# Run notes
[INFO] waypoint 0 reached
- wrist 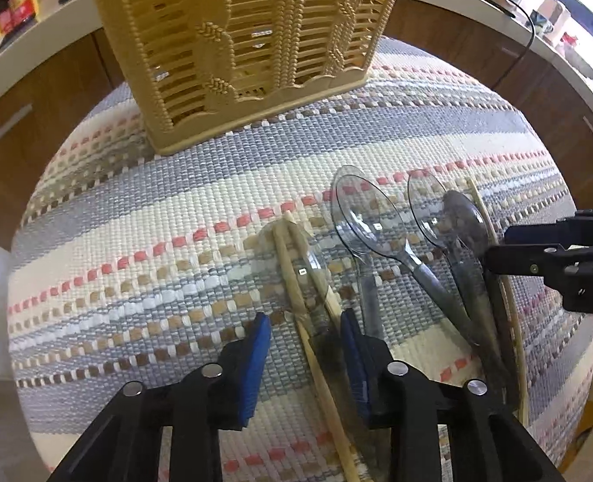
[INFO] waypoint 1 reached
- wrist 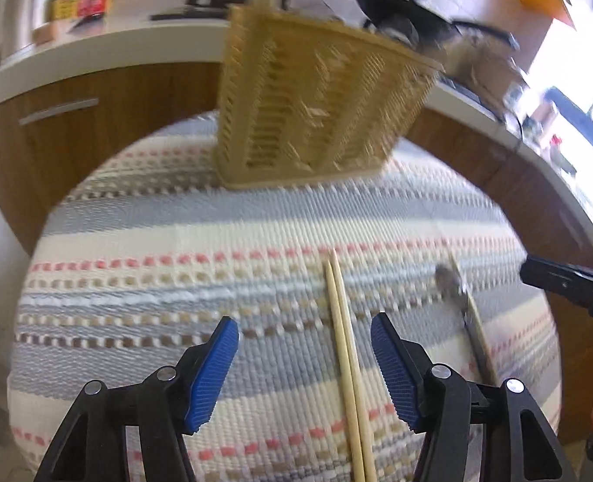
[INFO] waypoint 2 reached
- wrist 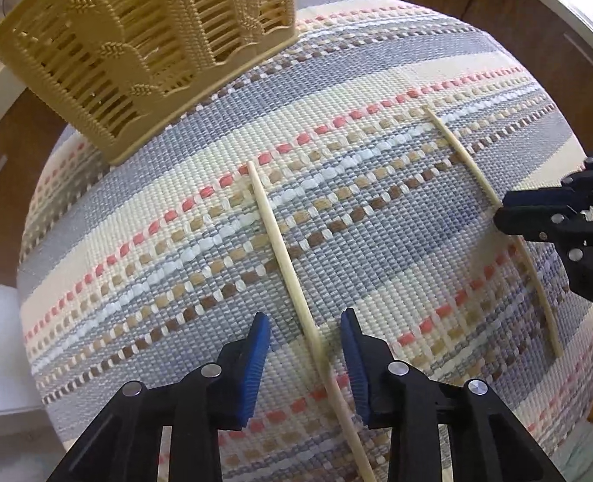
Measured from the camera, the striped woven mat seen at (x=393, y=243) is 13.5 cm away.
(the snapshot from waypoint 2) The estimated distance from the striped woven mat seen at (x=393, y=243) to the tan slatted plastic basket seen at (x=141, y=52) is 18.1 cm.
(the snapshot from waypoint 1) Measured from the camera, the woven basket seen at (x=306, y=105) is 17.8 cm away.
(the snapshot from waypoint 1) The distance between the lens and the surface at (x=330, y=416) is 13.4 cm.
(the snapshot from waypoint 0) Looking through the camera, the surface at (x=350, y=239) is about 14.9 cm away.
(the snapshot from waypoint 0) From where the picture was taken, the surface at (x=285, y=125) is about 17.6 cm away.
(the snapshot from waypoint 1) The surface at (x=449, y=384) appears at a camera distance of 6.2 cm.
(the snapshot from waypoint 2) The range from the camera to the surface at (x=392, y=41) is 17.8 cm.
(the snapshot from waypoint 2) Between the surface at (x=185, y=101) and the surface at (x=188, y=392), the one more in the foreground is the surface at (x=188, y=392).
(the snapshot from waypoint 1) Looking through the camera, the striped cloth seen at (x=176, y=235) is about 18.4 cm away.
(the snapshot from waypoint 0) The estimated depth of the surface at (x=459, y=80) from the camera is 23.3 cm.
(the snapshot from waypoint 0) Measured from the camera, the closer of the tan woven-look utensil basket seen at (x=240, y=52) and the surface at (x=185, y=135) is the tan woven-look utensil basket seen at (x=240, y=52).
